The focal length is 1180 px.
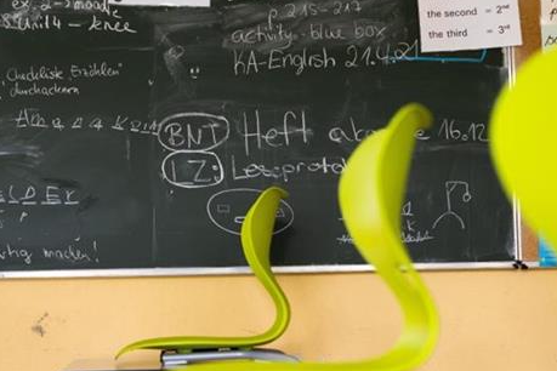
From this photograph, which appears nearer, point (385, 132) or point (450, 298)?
point (385, 132)

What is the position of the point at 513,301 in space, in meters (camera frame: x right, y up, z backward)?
(0.88, -0.43, -4.41)

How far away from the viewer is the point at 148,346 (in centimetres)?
359

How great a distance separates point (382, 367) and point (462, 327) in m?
2.82

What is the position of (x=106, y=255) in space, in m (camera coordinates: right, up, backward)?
(-0.63, -0.25, -4.27)

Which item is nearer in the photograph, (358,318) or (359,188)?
(359,188)

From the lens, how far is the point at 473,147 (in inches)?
174

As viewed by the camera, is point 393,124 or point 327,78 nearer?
point 393,124

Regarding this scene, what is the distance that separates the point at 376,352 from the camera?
14.3 feet

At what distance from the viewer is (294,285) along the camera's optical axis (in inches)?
171

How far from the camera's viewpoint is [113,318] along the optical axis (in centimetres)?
427

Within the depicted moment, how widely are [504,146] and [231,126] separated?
3.18m

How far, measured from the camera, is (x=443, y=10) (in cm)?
447

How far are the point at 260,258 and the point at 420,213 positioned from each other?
0.71 m

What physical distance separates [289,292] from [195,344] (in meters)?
0.80

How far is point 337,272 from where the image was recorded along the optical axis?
171 inches

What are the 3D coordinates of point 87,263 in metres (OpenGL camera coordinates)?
(-0.69, -0.28, -4.26)

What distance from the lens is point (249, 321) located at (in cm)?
432

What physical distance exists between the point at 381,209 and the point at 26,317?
2.73 metres

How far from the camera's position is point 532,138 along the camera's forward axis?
1.19 metres

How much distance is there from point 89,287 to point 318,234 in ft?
2.83
